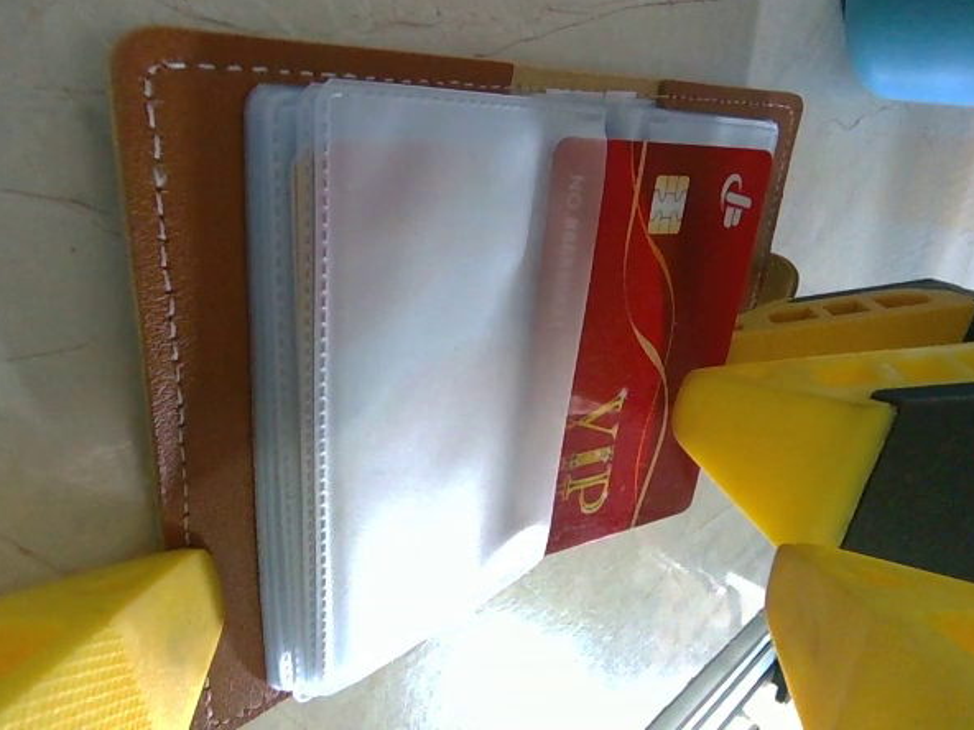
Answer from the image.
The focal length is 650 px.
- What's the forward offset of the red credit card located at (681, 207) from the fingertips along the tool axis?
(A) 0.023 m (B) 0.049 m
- B
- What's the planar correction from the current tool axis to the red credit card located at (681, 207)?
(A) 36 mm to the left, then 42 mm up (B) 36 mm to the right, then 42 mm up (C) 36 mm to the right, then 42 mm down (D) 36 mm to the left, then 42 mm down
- B
